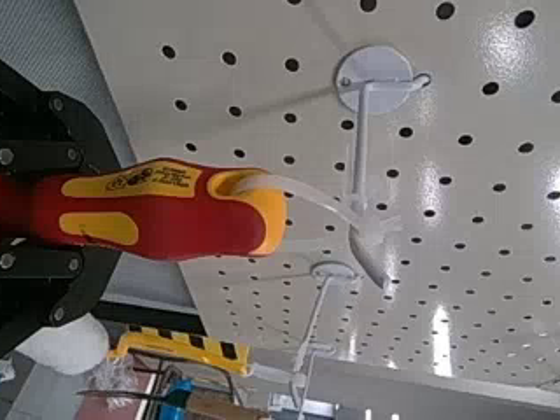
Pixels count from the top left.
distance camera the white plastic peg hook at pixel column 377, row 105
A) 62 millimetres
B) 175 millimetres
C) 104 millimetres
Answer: B)
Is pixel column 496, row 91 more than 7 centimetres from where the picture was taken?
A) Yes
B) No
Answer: A)
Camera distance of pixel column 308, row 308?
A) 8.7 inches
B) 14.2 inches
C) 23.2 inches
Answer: B)
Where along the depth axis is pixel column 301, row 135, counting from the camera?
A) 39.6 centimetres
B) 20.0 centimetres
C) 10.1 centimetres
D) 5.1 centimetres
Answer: B)
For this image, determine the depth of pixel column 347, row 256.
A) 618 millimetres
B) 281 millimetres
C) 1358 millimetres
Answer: B)
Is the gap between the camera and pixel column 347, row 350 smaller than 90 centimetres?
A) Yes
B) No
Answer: A)
